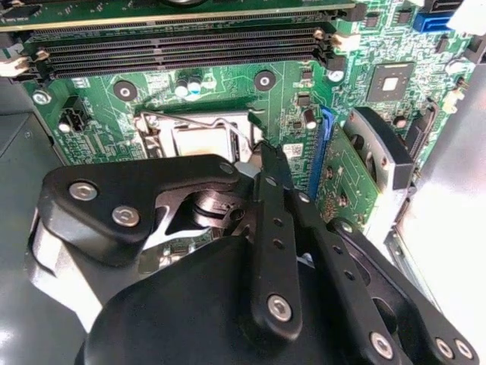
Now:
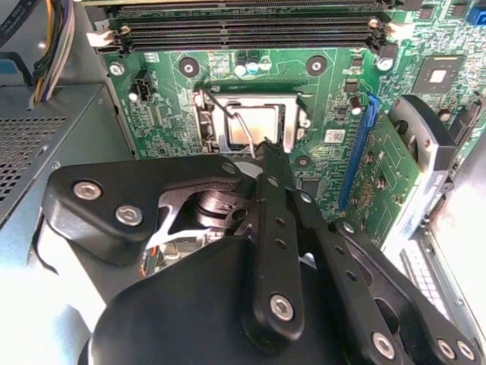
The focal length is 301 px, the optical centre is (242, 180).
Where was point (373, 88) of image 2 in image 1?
[327, 100]
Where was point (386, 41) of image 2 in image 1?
[334, 53]
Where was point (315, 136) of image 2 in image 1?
hidden
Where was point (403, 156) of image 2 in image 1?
[361, 174]
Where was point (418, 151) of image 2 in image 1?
[376, 169]
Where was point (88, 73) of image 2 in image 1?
[9, 103]
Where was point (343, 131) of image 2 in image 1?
[301, 145]
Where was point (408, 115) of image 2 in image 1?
[362, 130]
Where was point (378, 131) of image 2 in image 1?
[335, 146]
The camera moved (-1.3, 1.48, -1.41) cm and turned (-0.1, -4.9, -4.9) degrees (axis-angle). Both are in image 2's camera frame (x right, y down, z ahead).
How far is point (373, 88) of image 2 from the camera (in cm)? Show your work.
Same point in image 1: (327, 100)
Lens distortion: small
Corrected for the turn = (327, 100) rotated by (0.1, 4.9, 4.9) degrees = (362, 106)
Parallax in y = 106 - 88 = 18 px
Pixels from centre = 106 - 180 = -74 px
Depth = (focal length * move down - pixels from centre * move ahead) / parallax = (301 * 1.48 - (-74) * (-1.41)) / 18 = (445.48 - 104.34) / 18 = 341.14 / 18 = 19.0 cm
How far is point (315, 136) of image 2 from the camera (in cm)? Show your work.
Same point in image 1: hidden, so can't triangulate
Estimated depth ≈ 21.6 cm
